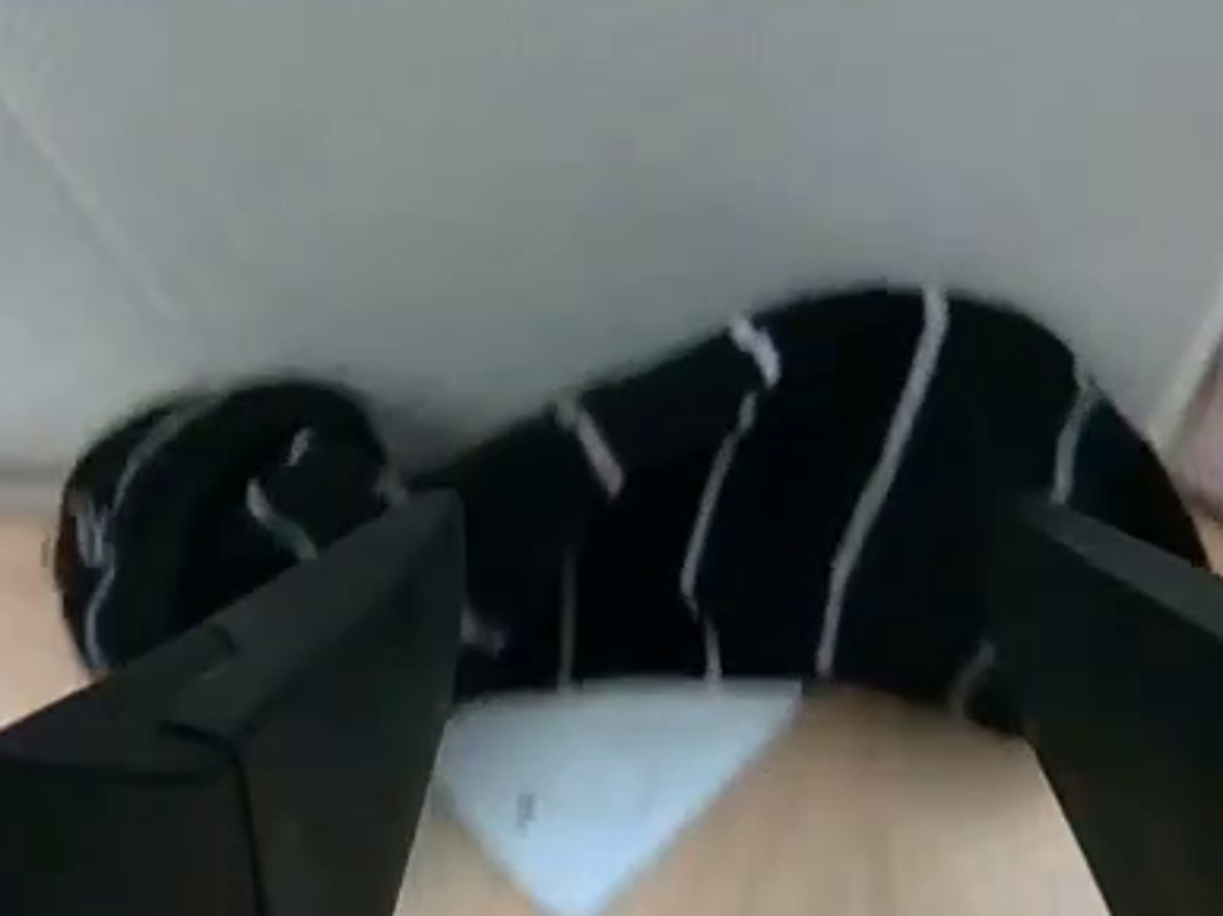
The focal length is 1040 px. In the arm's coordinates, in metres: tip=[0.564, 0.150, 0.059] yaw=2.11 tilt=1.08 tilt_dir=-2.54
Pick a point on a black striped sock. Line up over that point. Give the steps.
Black striped sock: pixel (698, 521)
Going straight down, the gripper lands at: (727, 726)
Gap right in the picture ≈ -0.002 m
Gap up in the picture ≈ 0.016 m
Picture right, in the arm's axes = (cos(yaw), sin(yaw)) = (cos(2.11), sin(2.11)) = (-0.513, 0.858)
Picture up, in the arm's axes = (-sin(yaw), cos(yaw)) = (-0.858, -0.513)
Move = gap right * picture right + gap up * picture up = -0.002 * (-0.513, 0.858) + 0.016 * (-0.858, -0.513) = (-0.013, -0.010) m
New position = tip + move = (0.564, 0.150) + (-0.013, -0.010) = (0.551, 0.140) m
Length of the move = sqrt((-0.013)^2 + (-0.010)^2) = 0.016 m
Lined up already (within 0.02 m)? 0.016 < 0.02, so yes
